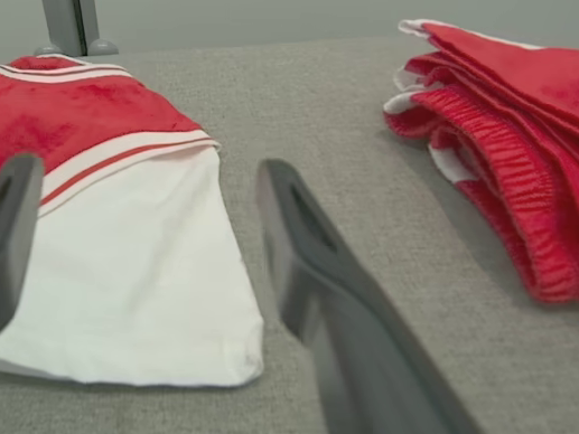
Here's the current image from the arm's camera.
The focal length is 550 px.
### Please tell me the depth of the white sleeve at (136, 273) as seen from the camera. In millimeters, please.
202 millimeters

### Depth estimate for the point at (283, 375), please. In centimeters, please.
19.2 centimeters

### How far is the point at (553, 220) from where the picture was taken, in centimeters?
21.7 centimeters

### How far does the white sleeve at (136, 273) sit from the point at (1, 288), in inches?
5.0 inches

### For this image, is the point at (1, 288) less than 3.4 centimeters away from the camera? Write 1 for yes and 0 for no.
0

